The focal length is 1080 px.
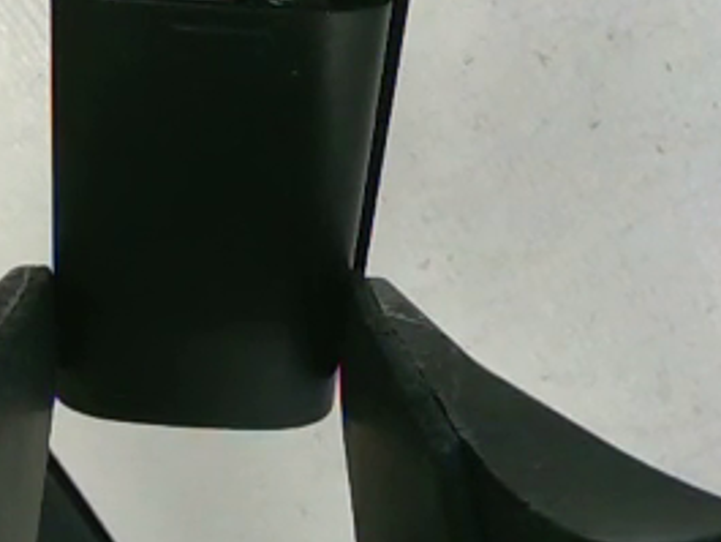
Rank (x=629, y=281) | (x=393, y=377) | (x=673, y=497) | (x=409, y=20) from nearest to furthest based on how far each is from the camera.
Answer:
(x=673, y=497) < (x=393, y=377) < (x=409, y=20) < (x=629, y=281)

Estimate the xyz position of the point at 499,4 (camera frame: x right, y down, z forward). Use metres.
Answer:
(0.038, -0.073, 0.296)

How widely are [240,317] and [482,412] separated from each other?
0.053 m

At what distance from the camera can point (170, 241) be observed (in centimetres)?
13.6

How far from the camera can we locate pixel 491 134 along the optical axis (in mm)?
309

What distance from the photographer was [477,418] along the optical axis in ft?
0.312

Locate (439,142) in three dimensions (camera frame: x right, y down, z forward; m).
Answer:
(0.022, -0.037, 0.310)

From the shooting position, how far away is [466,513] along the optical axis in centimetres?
8.2

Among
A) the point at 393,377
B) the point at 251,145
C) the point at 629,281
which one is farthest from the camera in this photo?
the point at 629,281

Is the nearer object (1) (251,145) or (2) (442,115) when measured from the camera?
(1) (251,145)

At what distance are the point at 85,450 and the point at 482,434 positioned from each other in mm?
274

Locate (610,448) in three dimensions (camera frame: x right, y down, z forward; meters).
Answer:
(0.019, 0.014, 0.089)

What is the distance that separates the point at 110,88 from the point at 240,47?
0.017 metres

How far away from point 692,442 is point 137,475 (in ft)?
0.565

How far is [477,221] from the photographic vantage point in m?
0.319

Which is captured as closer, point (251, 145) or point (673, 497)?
point (673, 497)

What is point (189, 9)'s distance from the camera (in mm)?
121

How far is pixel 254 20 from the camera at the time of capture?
0.122m

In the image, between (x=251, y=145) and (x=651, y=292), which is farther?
(x=651, y=292)

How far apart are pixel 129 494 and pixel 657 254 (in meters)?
0.180

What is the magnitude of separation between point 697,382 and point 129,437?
0.572ft

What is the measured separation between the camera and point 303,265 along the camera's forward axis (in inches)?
5.48

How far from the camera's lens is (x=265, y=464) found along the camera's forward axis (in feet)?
1.138
